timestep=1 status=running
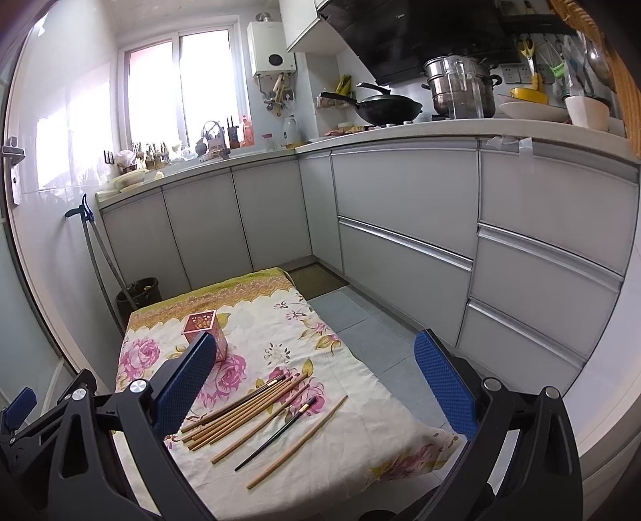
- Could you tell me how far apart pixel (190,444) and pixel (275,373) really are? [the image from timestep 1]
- My estimate is 236 mm.
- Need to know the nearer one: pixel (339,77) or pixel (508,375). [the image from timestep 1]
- Going with pixel (508,375).
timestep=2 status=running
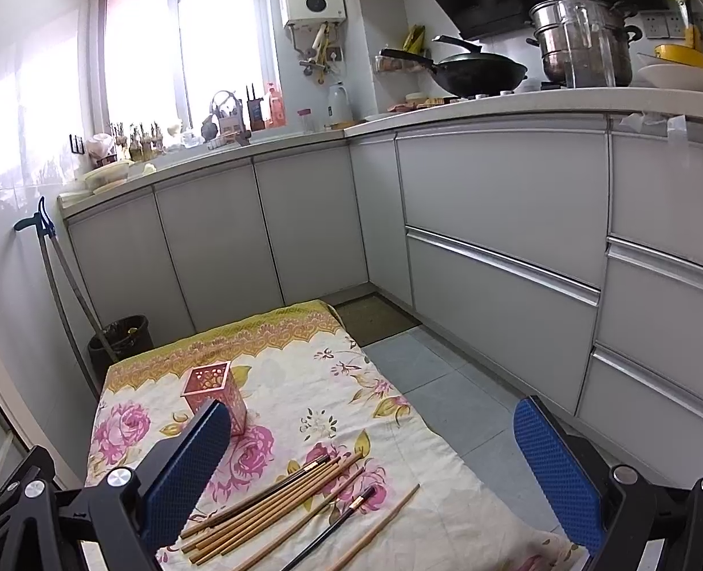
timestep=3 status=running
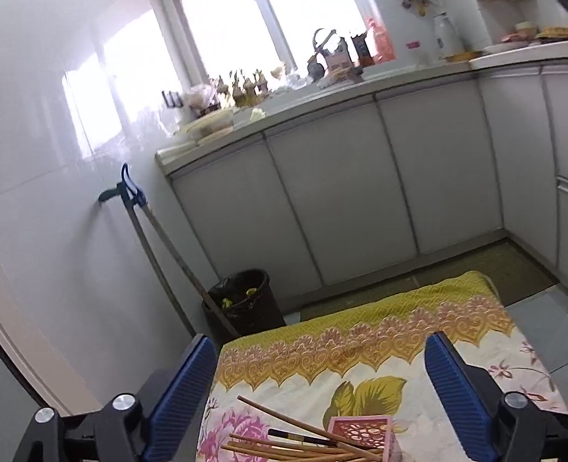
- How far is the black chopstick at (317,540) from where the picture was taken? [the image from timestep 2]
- 327 mm or so.
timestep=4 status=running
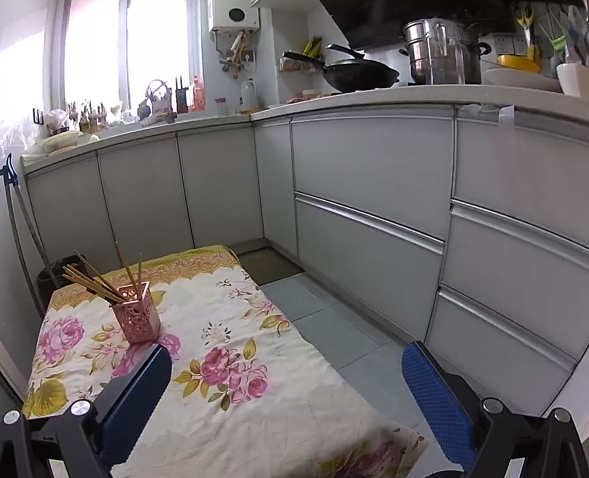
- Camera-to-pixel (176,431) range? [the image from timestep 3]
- It's about 73 mm away.
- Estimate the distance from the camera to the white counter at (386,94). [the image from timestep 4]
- Approximately 651 mm.
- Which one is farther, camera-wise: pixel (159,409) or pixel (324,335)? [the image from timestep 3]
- Pixel (324,335) is more distant.
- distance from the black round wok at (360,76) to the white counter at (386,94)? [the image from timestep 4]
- About 446 mm, straight-line.
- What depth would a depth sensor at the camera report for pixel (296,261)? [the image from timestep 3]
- The depth is 1221 mm.
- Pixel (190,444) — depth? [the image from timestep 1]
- 308 mm or so.
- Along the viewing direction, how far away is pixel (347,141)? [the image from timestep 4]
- 867 mm or so.
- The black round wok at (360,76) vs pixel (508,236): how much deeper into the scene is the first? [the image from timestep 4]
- by 519 mm
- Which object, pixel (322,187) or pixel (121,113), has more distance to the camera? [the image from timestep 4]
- It's pixel (121,113).
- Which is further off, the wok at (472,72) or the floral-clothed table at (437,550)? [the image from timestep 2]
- That would be the wok.
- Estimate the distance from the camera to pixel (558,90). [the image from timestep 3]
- It's about 489 mm away.
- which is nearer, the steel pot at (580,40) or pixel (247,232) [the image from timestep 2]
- The steel pot at (580,40) is the nearer one.
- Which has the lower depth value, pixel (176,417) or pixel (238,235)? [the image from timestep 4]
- It's pixel (176,417).
